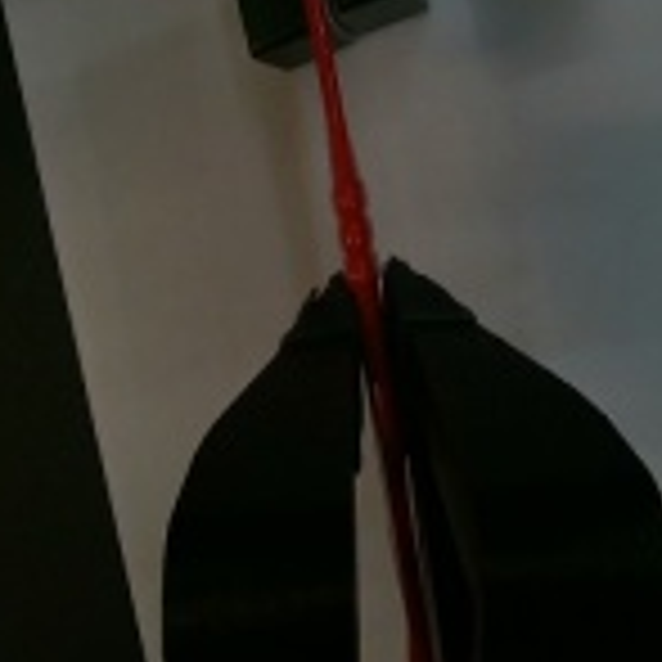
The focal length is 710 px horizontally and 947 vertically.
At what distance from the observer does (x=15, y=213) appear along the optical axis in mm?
211

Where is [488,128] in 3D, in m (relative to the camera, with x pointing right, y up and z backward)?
(0.042, 0.040, -0.183)

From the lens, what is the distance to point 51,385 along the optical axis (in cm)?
21.8

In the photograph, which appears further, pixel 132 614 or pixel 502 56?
pixel 132 614

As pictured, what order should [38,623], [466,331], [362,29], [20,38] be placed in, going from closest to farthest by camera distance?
1. [466,331]
2. [362,29]
3. [20,38]
4. [38,623]

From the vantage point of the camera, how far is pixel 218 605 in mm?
73

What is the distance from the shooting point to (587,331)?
0.187m

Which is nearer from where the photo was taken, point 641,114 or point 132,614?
point 641,114

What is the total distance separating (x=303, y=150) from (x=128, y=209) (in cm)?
5.4

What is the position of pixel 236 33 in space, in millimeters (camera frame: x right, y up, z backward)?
(-26, 62, -191)

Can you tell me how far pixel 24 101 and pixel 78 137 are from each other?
19 mm

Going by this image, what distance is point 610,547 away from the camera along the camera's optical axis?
74 millimetres

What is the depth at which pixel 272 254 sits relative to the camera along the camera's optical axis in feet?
0.655

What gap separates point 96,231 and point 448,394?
14.5cm

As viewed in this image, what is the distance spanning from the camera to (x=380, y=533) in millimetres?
208

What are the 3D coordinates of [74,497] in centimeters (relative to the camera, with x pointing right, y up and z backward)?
(-7.9, -3.8, -22.3)

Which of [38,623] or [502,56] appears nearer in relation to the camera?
[502,56]

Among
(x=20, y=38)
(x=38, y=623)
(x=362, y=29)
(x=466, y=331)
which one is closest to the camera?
(x=466, y=331)

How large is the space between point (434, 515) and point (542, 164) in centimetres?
9.6

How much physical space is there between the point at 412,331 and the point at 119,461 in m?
0.136

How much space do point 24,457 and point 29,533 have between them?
1.9 centimetres

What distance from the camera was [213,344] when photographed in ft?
0.680

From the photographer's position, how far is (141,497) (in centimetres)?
21.9
